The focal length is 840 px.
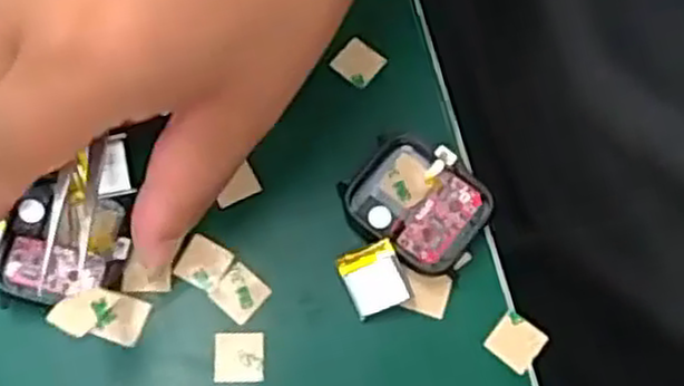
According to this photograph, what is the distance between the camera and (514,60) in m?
0.32

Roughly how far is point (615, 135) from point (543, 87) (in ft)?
0.11

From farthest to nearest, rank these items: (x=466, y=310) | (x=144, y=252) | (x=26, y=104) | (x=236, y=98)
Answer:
(x=466, y=310) > (x=144, y=252) > (x=236, y=98) > (x=26, y=104)

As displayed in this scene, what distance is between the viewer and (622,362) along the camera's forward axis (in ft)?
1.14

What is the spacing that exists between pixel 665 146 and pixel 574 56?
0.150ft

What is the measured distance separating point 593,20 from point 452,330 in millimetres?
115

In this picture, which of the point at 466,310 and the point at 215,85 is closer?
the point at 215,85

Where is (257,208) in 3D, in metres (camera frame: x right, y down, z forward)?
(-0.029, 0.005, 0.286)

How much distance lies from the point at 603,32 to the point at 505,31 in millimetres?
50

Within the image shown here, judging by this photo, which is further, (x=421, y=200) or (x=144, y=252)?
(x=421, y=200)

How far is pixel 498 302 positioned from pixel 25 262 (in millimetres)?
153

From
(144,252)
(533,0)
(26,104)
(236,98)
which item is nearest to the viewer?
(26,104)

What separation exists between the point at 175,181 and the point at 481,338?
0.368ft

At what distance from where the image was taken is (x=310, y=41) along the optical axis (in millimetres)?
228

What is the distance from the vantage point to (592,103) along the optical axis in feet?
0.96

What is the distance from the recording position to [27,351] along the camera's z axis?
26.7cm

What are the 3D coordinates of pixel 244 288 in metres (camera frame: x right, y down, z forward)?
(-0.032, 0.031, 0.277)

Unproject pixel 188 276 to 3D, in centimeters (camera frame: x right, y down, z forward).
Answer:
(-5.1, 2.7, 27.7)

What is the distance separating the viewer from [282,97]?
0.24 m

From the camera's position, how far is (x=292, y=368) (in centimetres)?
27.0

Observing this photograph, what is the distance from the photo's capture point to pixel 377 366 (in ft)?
0.89

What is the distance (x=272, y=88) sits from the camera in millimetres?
231

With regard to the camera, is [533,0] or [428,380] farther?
[533,0]
